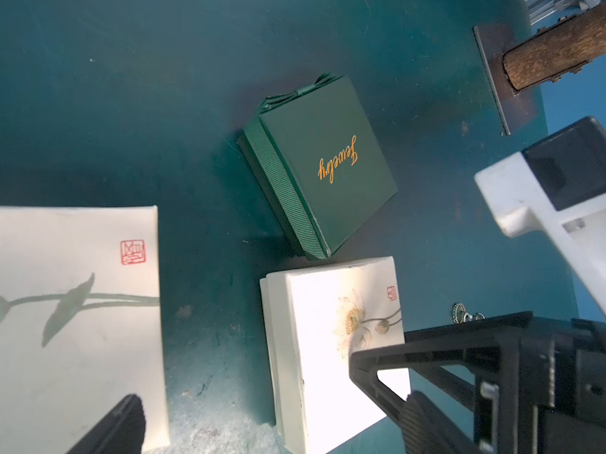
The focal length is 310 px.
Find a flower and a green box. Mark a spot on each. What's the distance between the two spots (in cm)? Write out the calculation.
Flower: pixel (350, 330), depth ≈ 16.9 cm
Green box: pixel (307, 141), depth ≈ 17.4 cm
Gap in the image plane ≈ 10.1 cm
Depth gap = 17.4 − 16.9 = 0.5 cm
Straight-line distance = √(gap in the image plane² + depth gap²) = √(10.1² + 0.5²) = 10.1 cm
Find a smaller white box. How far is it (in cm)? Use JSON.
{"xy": [332, 309], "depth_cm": 16.4}
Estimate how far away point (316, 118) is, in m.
0.18
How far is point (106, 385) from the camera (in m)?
0.11
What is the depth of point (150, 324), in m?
0.12
